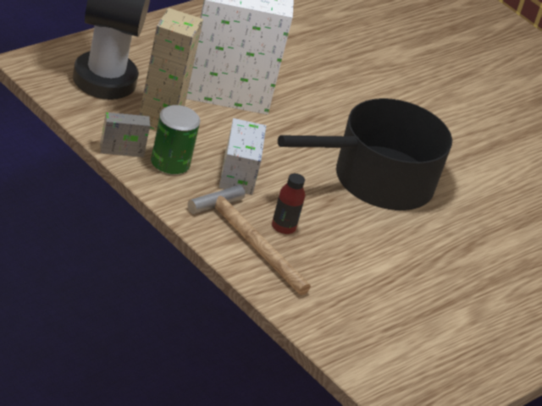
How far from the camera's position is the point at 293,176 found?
3081 mm

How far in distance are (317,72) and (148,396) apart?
0.777 metres

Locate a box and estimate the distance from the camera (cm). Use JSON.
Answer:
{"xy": [124, 134], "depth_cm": 317.9}

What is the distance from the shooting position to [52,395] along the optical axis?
3.650 metres

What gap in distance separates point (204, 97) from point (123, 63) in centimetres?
17.4

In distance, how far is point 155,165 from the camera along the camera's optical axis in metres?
3.191

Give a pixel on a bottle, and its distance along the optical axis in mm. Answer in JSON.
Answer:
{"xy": [290, 205], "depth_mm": 3086}

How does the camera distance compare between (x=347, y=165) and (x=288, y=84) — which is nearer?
(x=347, y=165)

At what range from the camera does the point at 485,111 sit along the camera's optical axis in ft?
11.738

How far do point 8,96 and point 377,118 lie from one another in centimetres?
139.8

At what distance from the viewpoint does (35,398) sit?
3.633m

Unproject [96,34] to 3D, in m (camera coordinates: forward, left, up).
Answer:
(3.290, 0.327, 0.318)

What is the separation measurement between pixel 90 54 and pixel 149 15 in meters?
0.298

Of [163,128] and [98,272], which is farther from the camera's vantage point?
[98,272]

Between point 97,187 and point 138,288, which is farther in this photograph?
point 97,187

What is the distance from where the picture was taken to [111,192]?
422.1 centimetres

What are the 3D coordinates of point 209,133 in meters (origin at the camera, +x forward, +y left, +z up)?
(3.320, 0.117, 0.133)

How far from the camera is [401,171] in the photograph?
318.9cm

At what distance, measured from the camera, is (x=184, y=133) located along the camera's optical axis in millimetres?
3132
